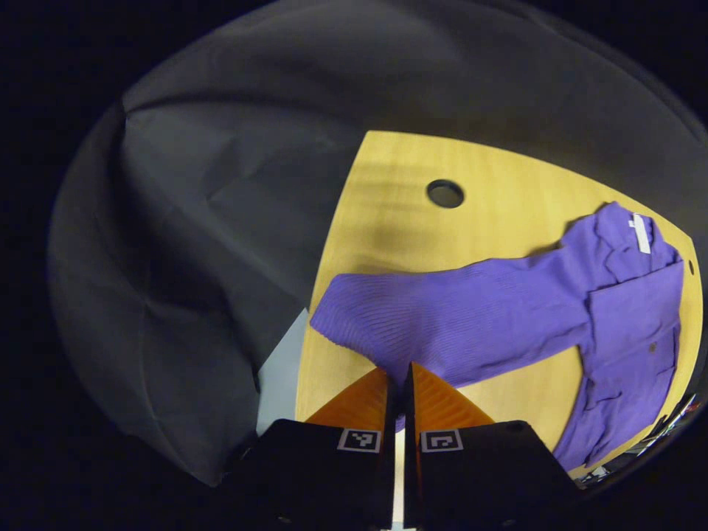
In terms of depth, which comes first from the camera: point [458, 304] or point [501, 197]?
point [458, 304]
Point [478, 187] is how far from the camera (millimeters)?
~320 millimeters
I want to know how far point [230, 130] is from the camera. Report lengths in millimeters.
~315 millimeters
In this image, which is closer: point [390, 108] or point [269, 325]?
point [390, 108]
